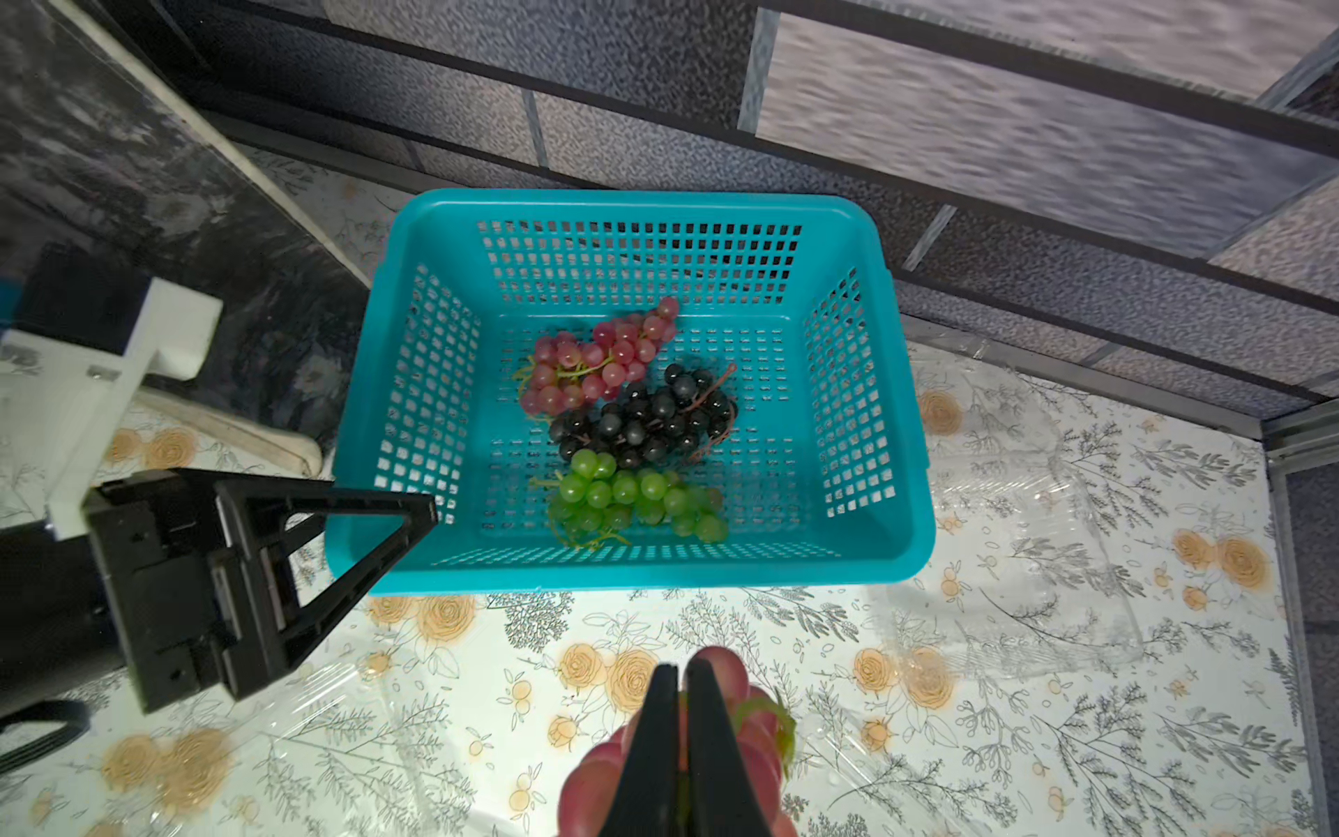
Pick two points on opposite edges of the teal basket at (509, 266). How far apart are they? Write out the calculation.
Real span ~ 35.6 cm
Edges: (349, 394), (911, 380)
Apparent span = sqrt((911 - 349)**2 + (394 - 380)**2) = 562 px
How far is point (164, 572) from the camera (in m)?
0.151
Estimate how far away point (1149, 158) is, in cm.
31.7
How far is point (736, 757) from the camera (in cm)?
7.0
